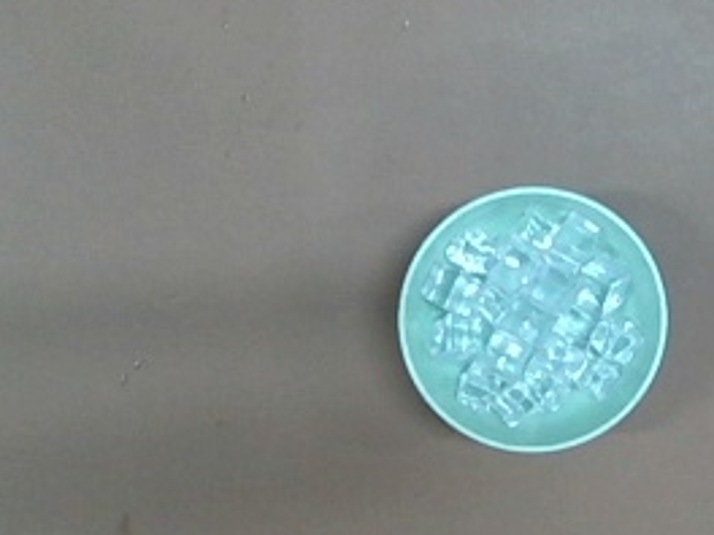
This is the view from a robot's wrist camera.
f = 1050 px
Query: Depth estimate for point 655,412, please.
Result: 22.2 in
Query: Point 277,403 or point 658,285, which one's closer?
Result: point 658,285
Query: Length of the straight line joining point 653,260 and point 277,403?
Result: 8.8 in
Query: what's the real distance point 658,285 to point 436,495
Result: 7.1 in
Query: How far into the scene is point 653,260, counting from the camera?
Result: 19.9 in
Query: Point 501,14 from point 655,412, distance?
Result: 9.1 in
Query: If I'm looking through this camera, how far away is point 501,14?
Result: 21.8 in
